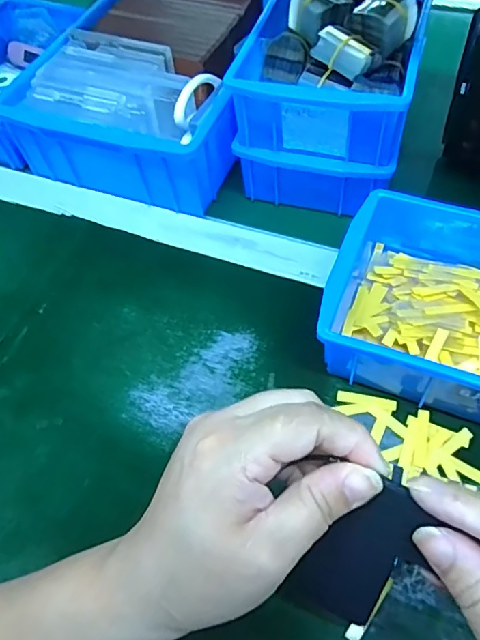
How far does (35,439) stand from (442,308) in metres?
0.299

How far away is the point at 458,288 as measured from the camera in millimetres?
359

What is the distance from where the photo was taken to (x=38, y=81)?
461 mm

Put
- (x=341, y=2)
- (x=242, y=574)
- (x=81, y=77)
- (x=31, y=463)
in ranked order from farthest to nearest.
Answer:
(x=81, y=77) → (x=341, y=2) → (x=31, y=463) → (x=242, y=574)

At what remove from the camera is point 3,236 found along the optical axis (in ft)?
1.539

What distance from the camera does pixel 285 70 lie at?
407 millimetres

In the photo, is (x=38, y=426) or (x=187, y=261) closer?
(x=38, y=426)

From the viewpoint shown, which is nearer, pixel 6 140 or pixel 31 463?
pixel 31 463

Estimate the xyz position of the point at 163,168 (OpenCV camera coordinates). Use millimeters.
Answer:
(-64, -127, 421)

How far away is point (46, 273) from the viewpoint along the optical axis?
0.436 meters

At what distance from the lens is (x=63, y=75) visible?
0.465 meters

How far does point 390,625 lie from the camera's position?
28.1 centimetres

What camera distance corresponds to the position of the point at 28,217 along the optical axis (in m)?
0.479

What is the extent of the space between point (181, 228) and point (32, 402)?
0.192 meters

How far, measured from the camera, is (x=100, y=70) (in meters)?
0.465

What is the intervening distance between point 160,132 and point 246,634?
399 mm

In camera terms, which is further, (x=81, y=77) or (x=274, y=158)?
(x=81, y=77)

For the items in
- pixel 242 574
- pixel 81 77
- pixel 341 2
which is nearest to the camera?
pixel 242 574

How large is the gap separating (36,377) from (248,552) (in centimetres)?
25.9

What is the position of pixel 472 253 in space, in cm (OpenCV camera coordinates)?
(17.5, -5.0, 38.1)

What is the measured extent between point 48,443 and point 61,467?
2.2 cm

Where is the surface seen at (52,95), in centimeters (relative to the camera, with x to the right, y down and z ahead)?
(-17.0, -20.4, 45.5)

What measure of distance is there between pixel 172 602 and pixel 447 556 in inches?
3.97
